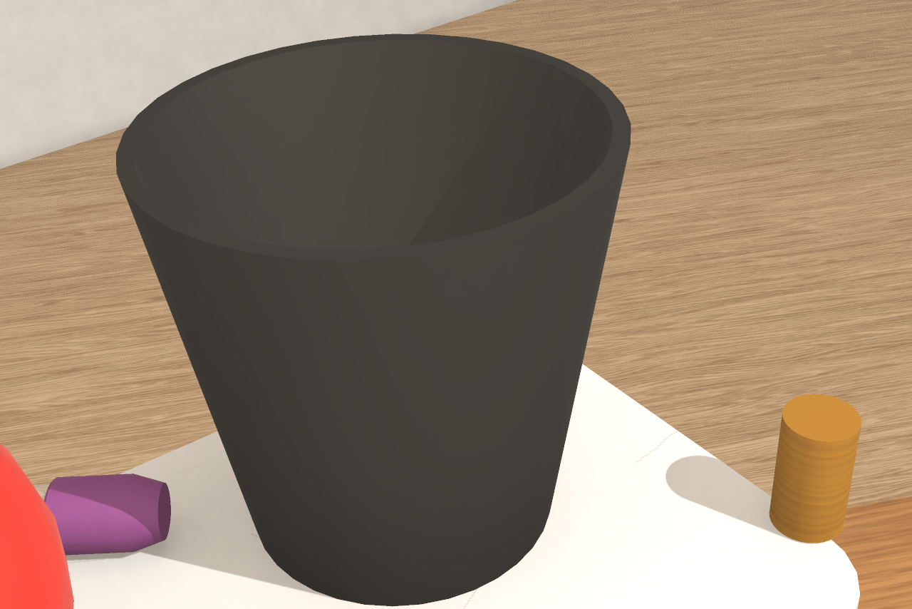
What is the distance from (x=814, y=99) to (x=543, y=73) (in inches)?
126.37

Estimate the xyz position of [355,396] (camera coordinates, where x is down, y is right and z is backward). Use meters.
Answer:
(0.014, -0.016, -0.199)

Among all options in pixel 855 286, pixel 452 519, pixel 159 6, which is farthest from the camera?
pixel 159 6

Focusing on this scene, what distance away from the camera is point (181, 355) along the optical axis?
2425 millimetres

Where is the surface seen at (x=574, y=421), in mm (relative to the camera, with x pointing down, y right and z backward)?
(25, 26, -280)

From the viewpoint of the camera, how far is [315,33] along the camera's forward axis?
3.541 meters

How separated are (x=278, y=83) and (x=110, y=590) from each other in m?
0.102

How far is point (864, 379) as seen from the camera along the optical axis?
228.7cm

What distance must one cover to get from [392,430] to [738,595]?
0.252 feet

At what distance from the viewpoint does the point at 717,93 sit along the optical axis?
3.336 metres

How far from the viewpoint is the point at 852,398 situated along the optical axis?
2241 millimetres

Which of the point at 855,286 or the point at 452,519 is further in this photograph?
the point at 855,286

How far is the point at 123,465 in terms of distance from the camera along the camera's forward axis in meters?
2.160

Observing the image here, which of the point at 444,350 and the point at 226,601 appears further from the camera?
the point at 226,601

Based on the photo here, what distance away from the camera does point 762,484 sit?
2.063m

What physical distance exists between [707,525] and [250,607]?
0.089 meters

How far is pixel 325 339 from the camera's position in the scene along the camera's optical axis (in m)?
0.191
